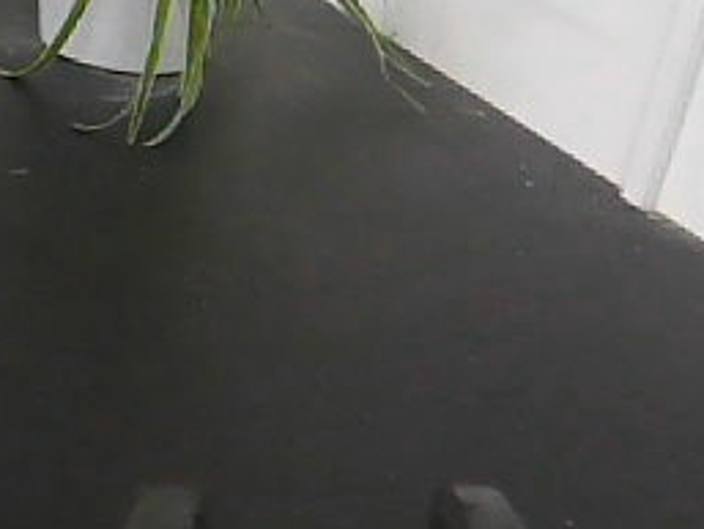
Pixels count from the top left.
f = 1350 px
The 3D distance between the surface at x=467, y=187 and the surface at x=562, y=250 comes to 105 mm.
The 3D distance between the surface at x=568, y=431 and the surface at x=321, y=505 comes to 166 mm.
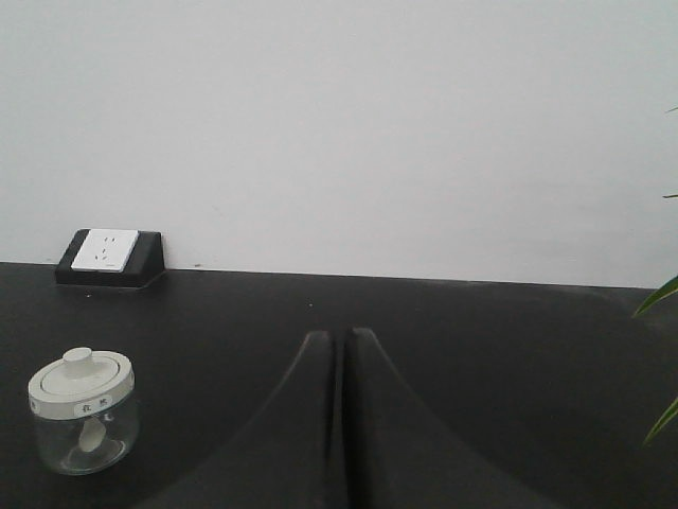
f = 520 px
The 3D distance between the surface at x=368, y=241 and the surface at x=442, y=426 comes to 789 mm.
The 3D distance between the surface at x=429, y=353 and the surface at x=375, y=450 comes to 591 mm.
